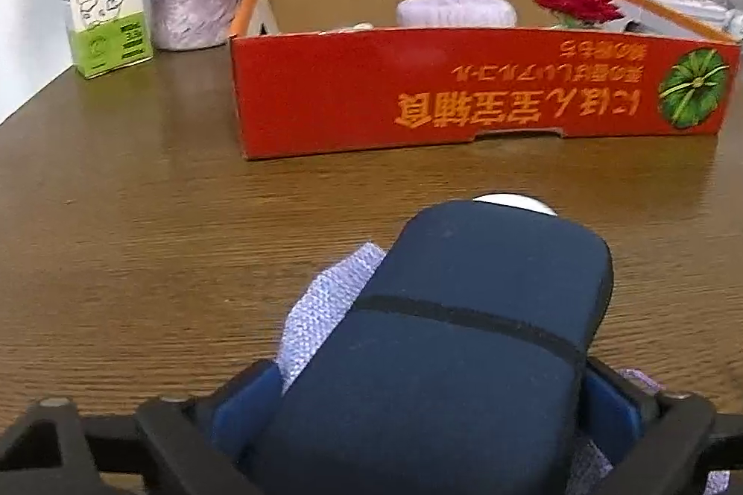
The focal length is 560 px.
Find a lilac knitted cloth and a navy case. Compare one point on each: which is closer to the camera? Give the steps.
Lilac knitted cloth: at (326, 309), depth ≈ 15.5 cm
Navy case: at (453, 352), depth ≈ 12.8 cm
Compare the depths: 12.8 < 15.5
Answer: navy case
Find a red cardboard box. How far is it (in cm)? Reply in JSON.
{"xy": [483, 92], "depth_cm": 30.1}
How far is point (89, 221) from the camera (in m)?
0.25
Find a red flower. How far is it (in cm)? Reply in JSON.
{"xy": [578, 1], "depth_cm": 34.4}
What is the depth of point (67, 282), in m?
0.21
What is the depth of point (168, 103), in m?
0.38
